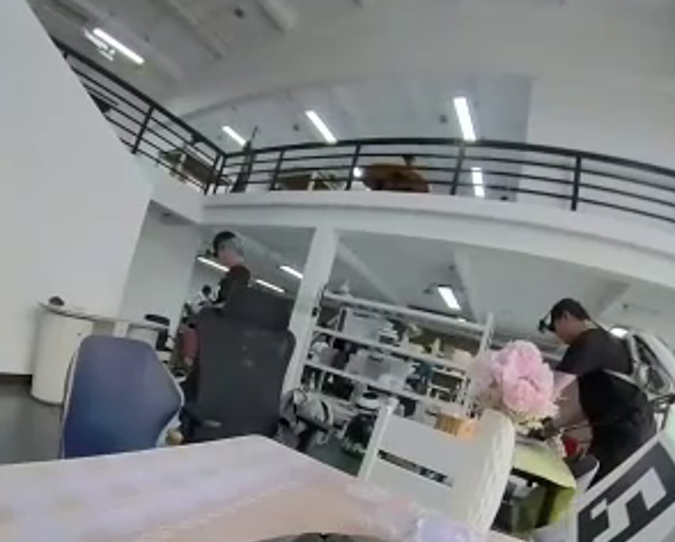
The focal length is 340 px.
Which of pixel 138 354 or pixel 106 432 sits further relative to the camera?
pixel 138 354

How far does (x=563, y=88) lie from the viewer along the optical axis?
3.919 m

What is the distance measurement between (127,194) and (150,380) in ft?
8.355

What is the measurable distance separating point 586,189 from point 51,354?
512.1 centimetres

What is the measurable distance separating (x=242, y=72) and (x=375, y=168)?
3.510m

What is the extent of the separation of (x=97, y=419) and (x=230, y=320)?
72.1 centimetres

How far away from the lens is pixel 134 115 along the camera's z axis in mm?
4764

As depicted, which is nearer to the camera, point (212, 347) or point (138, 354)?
point (138, 354)

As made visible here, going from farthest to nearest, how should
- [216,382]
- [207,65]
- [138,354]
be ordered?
1. [207,65]
2. [216,382]
3. [138,354]

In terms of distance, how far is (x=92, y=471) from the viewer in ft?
1.039

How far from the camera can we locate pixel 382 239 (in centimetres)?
425.0

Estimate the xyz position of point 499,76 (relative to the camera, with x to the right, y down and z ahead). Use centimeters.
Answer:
(216.7, -272.1, 450.7)

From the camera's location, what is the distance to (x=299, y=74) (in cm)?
556.0

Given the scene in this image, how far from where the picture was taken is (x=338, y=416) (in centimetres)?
347.0

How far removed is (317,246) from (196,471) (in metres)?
3.812

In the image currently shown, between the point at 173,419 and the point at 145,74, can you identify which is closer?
the point at 173,419

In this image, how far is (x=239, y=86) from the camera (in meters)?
6.118

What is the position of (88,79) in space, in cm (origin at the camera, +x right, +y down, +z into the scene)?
(-314.2, -273.2, 390.7)

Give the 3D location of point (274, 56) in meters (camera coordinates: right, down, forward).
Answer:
(-1.024, -3.802, 5.886)

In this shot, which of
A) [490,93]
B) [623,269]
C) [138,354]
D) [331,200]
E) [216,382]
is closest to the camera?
[138,354]

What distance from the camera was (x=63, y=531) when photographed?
0.197 meters

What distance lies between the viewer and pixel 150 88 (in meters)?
6.820

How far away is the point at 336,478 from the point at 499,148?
13.638 ft
